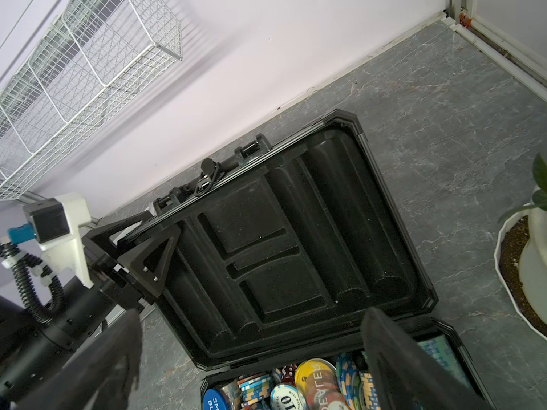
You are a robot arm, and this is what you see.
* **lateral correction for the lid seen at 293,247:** Right
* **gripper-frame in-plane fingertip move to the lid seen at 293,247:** Right by 4.2 centimeters, down by 7.6 centimeters
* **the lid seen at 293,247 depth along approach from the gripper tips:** 13.6 centimeters
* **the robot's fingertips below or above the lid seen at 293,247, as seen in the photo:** Below
